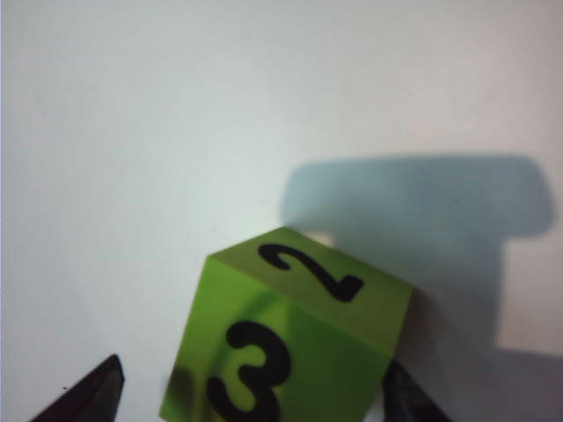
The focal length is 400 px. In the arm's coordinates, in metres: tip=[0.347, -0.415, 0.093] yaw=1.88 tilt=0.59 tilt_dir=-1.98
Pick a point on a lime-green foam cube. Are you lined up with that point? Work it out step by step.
Lime-green foam cube: pixel (287, 338)
Spot straight below the gripper: (250, 371)
Gap right in the picture ≈ 0.009 m
Gap up in the picture ≈ 0.011 m
Picture right, in the arm's axes = (cos(yaw), sin(yaw)) = (cos(1.88), sin(1.88)) = (-0.304, 0.953)
Picture up, in the arm's axes = (-sin(yaw), cos(yaw)) = (-0.953, -0.304)
Move = gap right × picture right + gap up × picture up = 0.009 × (-0.304, 0.953) + 0.011 × (-0.953, -0.304) = (-0.013, 0.005) m
New position = tip + move = (0.347, -0.415) + (-0.013, 0.005) = (0.334, -0.410) m
Length of the move = √((-0.013)² + 0.005²) = 0.014 m
Lined up (within 0.02 m)? 0.014 < 0.02, so yes
